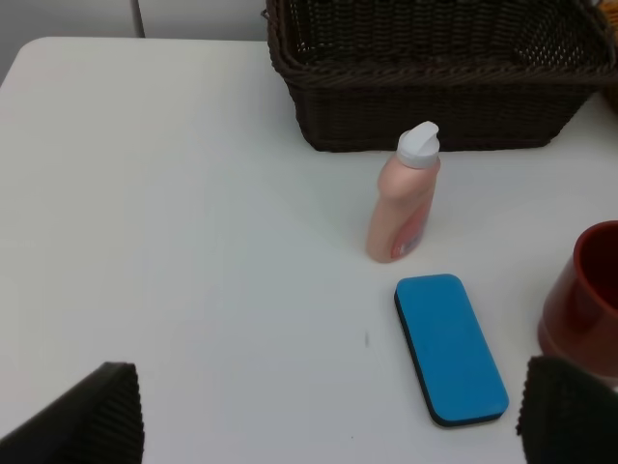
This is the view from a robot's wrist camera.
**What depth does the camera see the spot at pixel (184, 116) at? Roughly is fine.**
57 centimetres

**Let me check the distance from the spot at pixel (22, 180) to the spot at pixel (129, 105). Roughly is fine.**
13 centimetres

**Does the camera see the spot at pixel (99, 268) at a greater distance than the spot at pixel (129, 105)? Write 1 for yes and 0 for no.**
0

